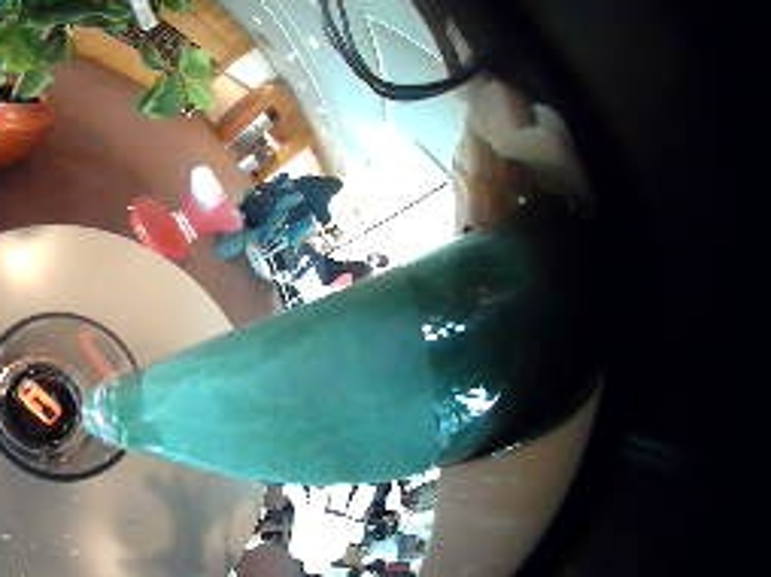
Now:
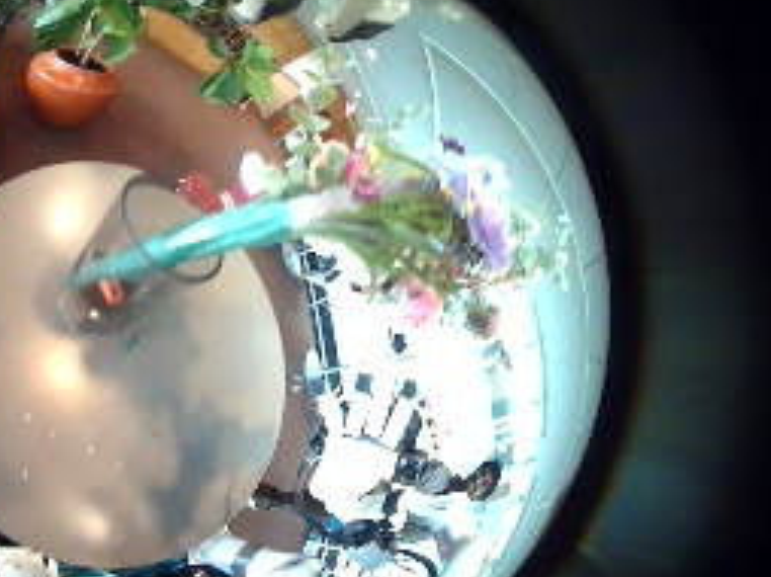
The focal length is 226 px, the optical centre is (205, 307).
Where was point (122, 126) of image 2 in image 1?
[65, 155]
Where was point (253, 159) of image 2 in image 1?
[204, 174]
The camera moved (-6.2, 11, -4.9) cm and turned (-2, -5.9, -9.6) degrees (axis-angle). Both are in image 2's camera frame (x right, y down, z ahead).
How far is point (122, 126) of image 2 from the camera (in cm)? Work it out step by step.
In image 1: (65, 155)
Lens distortion: too large to triangulate
Estimated depth ~ 164.2 cm
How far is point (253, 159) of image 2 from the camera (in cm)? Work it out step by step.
In image 1: (204, 174)
Lens distortion: too large to triangulate
Estimated depth ~ 133.2 cm
